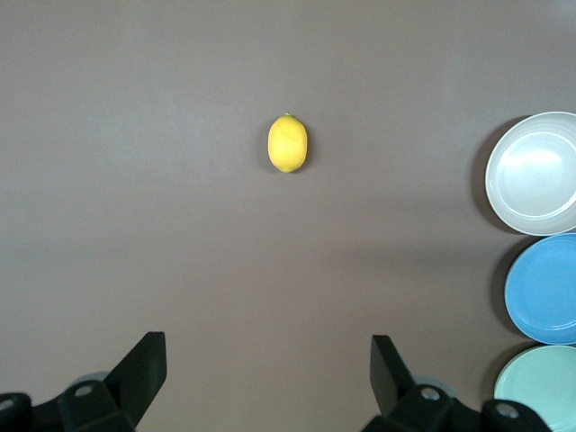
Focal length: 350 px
Find the gripper displacement, left-right and up-down in the camera view, that aligns it with the lemon at (286, 135). Answer in meters. Use signs: + is left and down.
=> [-0.003, -0.158]
Approach-axis distance from fingertips to the lemon at (286, 135), please. Answer in meters.
=> 0.383
